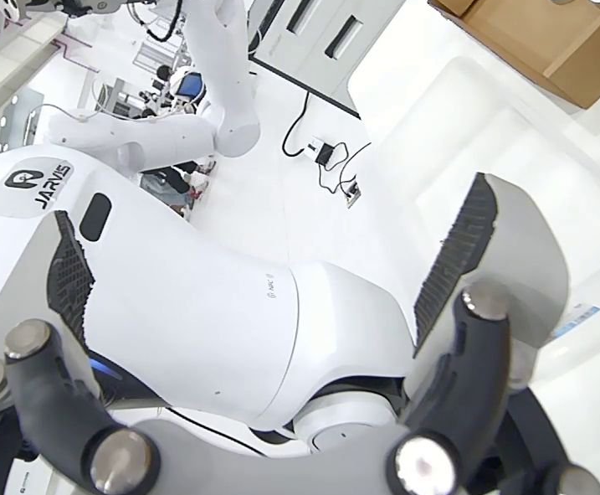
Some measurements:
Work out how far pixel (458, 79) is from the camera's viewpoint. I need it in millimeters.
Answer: 449 mm from the camera.
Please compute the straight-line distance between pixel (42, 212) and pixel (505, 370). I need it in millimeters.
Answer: Around 403 mm.
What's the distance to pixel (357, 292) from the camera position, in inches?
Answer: Close to 22.9 in.
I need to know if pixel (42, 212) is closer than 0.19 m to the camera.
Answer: No
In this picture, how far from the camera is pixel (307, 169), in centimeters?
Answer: Around 248.3 cm.
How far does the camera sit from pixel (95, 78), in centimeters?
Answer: Estimated at 549.0 cm.
